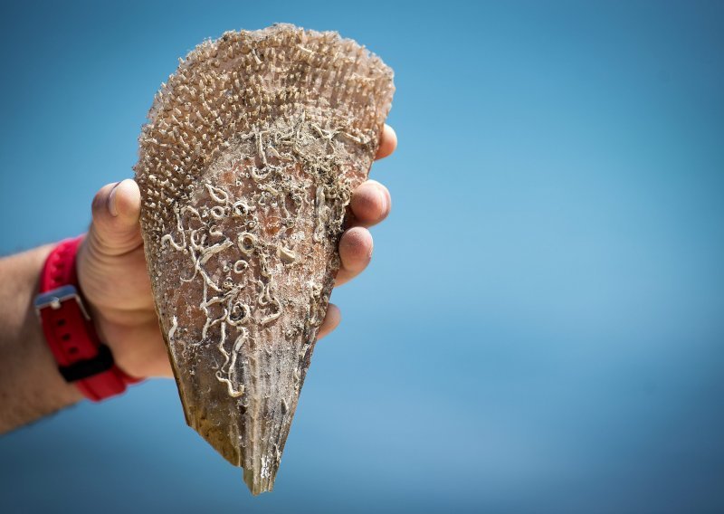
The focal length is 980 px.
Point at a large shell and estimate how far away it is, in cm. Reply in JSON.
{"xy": [254, 220], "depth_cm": 37.9}
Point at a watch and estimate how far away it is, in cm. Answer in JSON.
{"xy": [74, 328], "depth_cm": 46.6}
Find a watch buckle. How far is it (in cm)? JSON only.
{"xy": [59, 299], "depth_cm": 46.1}
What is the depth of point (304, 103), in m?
0.401
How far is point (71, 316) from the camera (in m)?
0.464
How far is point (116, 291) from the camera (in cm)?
45.8
